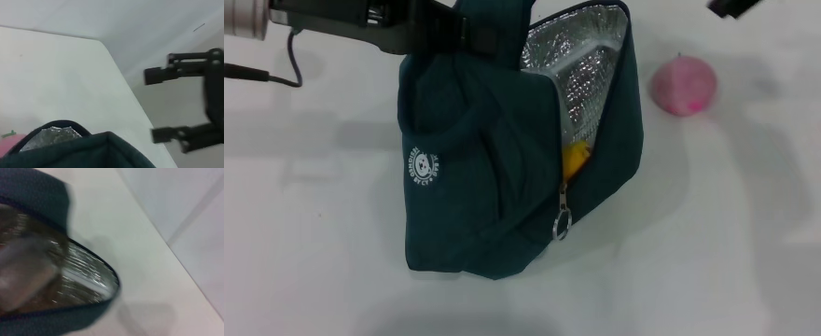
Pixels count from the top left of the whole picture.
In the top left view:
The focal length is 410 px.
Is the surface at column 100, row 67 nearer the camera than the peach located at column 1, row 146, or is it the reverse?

the peach located at column 1, row 146

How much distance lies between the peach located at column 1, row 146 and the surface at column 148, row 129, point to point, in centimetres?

approx. 44.9 cm

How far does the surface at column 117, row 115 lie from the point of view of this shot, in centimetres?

approx. 74.8 cm

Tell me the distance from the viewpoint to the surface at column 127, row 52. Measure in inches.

approx. 42.1 in

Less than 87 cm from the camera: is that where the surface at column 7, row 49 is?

yes

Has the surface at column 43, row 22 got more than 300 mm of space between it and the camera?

yes

